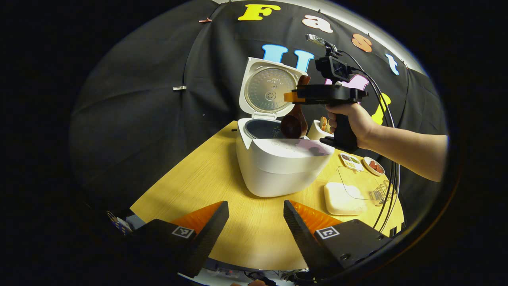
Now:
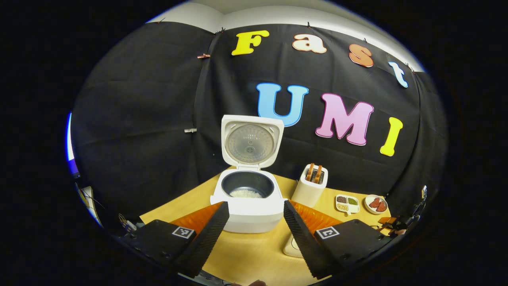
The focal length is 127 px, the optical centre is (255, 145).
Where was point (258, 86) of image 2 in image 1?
[264, 46]
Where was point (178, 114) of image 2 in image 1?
[169, 70]
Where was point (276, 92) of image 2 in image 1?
[282, 53]
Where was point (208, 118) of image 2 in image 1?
[201, 75]
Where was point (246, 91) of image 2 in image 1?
[250, 50]
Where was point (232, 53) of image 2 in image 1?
[239, 18]
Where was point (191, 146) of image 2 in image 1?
[179, 108]
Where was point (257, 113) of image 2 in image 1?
hidden
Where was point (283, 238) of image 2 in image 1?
[319, 192]
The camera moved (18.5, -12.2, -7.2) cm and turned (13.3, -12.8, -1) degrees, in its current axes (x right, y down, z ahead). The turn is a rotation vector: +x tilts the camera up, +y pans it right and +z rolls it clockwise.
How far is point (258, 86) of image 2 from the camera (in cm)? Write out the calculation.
Match in image 1: (264, 46)
Lens distortion: too large to triangulate
Depth: about 74.7 cm
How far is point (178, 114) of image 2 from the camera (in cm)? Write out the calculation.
Match in image 1: (169, 70)
Lens distortion: too large to triangulate
Depth: about 78.4 cm
